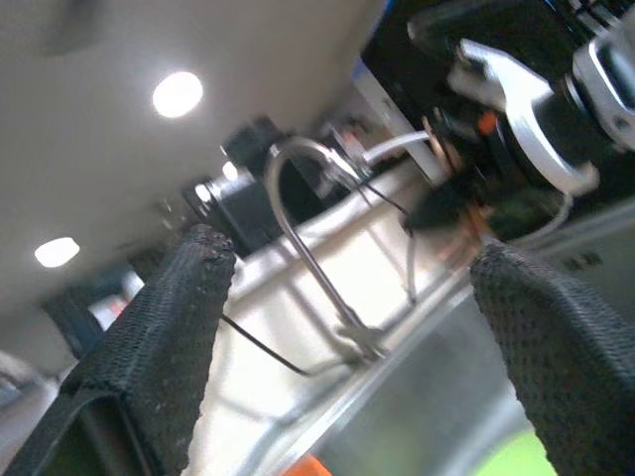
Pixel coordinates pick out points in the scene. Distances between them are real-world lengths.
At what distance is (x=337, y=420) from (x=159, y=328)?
0.487 m

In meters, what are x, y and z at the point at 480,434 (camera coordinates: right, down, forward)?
(0.219, 0.271, 0.538)

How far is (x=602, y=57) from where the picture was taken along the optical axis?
18.3 centimetres

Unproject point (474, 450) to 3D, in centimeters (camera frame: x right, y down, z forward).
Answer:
(20.4, 28.2, 51.9)

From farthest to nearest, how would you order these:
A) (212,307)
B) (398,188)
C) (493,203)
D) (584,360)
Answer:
(398,188) > (493,203) > (212,307) > (584,360)

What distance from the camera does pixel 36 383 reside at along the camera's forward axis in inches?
16.65

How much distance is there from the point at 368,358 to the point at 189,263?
1.823ft

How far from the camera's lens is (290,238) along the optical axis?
606 millimetres

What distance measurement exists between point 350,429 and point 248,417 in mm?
154

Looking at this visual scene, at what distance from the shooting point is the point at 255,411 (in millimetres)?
563

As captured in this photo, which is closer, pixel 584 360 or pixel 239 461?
pixel 584 360

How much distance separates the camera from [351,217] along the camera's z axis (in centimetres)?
72.0

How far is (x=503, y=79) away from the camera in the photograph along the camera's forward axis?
0.221 m

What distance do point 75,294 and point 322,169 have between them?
0.390 m

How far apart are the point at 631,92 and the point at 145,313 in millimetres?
214

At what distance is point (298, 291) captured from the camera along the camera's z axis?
2.147 feet

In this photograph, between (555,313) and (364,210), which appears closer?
(555,313)

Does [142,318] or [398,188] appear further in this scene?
[398,188]

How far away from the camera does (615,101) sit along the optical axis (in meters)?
0.175

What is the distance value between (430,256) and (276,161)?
1.368 feet

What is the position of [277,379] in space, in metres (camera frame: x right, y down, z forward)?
(-0.064, 0.213, 0.591)

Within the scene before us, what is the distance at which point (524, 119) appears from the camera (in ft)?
0.663

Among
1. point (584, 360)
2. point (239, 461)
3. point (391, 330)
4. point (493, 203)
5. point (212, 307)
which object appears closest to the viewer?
point (584, 360)
